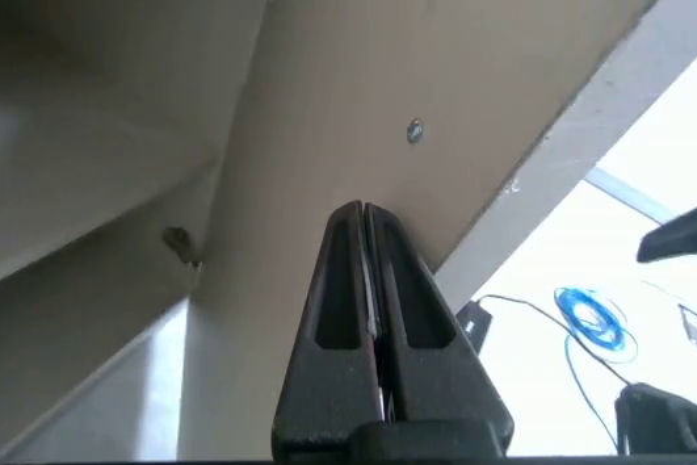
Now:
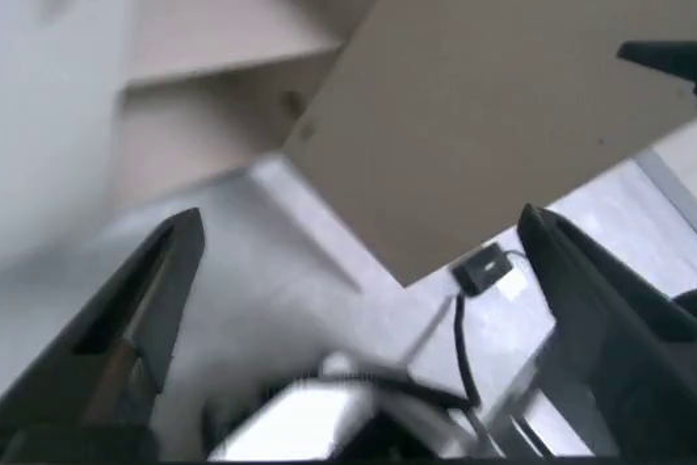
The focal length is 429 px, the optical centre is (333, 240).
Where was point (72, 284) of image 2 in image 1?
out of view
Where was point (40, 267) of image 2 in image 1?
out of view
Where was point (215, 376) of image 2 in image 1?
out of view
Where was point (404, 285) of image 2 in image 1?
hidden
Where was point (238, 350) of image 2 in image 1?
out of view
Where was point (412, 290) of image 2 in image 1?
hidden
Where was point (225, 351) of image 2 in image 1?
out of view
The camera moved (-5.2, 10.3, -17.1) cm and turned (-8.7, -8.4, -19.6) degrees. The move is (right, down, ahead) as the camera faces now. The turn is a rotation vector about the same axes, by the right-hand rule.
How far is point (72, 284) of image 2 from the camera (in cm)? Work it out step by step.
Match in image 1: out of view, so can't triangulate
Depth by eye ≈ 70.0 cm
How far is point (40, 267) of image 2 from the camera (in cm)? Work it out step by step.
Match in image 1: out of view, so can't triangulate
Depth by eye ≈ 68.6 cm
